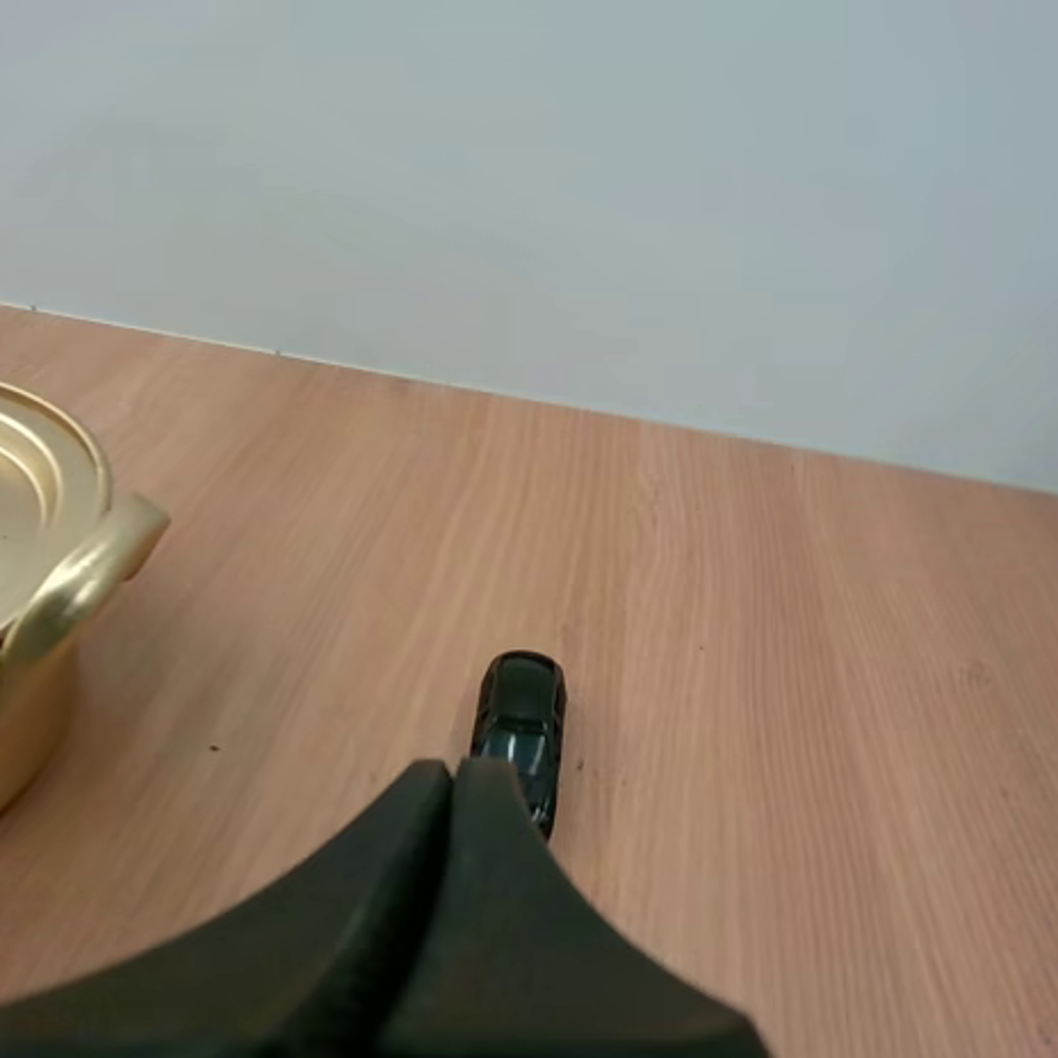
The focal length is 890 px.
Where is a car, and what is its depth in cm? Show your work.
Position in the image: (521, 696)
Edges: (472, 738), (562, 747)
Span in the image = sqrt((562 - 472)^2 + (747 - 738)^2) = 90 px
Physical span: about 2.7 cm
Distance from the camera = focal length * physical span / span in the image = 890 * 2.7 / 90 = 26.7 cm
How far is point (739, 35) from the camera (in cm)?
37.0
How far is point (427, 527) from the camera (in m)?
0.376
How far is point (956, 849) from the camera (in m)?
0.278
